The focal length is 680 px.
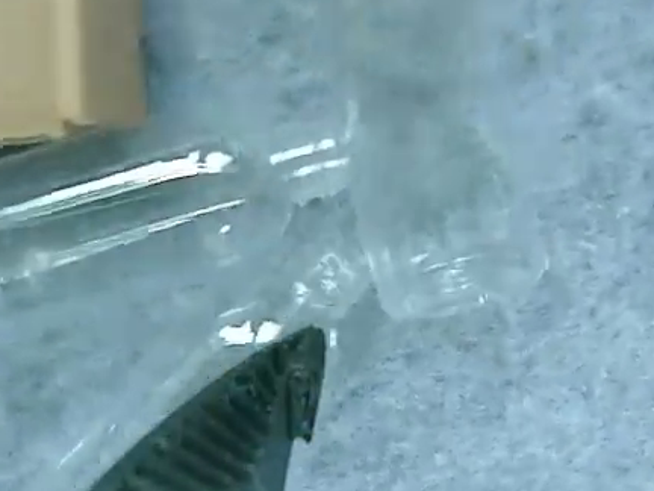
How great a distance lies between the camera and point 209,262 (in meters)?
0.193

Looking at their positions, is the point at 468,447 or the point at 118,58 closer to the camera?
the point at 118,58

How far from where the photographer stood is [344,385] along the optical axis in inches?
7.77

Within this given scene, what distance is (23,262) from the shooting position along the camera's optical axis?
20.0cm

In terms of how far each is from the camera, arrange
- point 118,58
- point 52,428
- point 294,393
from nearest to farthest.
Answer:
point 294,393, point 118,58, point 52,428

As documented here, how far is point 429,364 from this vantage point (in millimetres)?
193

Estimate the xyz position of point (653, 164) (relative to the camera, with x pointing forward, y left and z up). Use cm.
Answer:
(17.3, -8.6, 2.1)

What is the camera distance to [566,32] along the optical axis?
0.552ft

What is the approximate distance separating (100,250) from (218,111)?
0.052m

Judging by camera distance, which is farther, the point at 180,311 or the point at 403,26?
the point at 180,311

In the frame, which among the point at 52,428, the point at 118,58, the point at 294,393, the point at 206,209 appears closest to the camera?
the point at 294,393

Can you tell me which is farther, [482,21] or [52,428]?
[52,428]

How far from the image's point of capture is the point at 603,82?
170 mm

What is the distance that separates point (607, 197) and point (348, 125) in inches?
2.82

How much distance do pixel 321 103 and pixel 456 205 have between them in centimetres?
4.5

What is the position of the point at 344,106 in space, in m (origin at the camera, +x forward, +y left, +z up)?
(0.179, -0.005, 0.037)

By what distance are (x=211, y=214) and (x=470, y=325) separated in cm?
7.8

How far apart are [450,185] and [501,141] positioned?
1.8 cm

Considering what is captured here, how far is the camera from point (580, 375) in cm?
18.8

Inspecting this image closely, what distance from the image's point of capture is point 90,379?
0.206 metres

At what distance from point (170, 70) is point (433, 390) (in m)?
0.114

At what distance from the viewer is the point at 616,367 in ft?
0.612

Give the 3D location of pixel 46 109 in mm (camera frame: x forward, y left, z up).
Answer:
(183, 72, 35)
